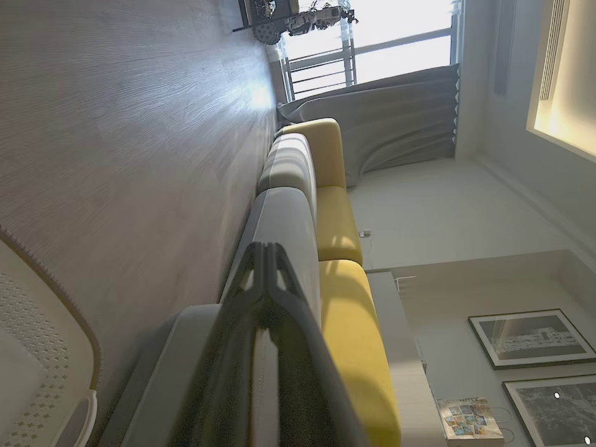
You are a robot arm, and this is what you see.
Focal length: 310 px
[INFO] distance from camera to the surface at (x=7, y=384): 0.35 meters
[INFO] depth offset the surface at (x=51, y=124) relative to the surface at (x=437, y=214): -2.43 meters
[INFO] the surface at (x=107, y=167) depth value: 0.66 meters
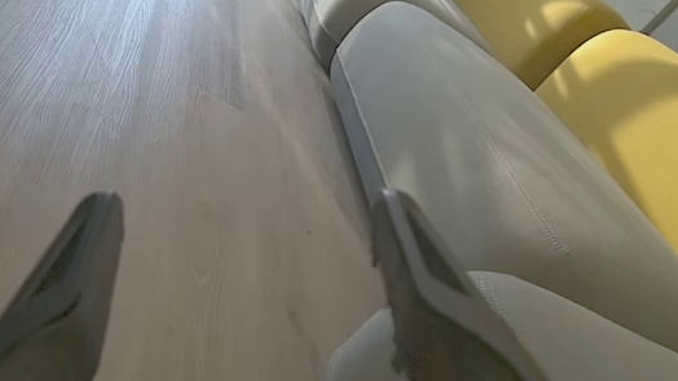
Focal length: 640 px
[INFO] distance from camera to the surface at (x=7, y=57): 0.97 meters
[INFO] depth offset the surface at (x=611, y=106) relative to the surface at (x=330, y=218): 0.41 meters
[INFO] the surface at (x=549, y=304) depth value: 0.68 meters
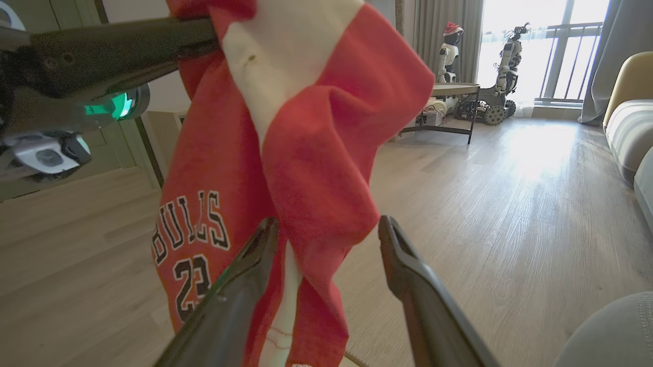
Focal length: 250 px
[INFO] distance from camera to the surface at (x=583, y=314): 0.63 meters
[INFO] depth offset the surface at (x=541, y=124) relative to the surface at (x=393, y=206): 1.33 meters
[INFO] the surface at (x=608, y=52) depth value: 2.20 meters
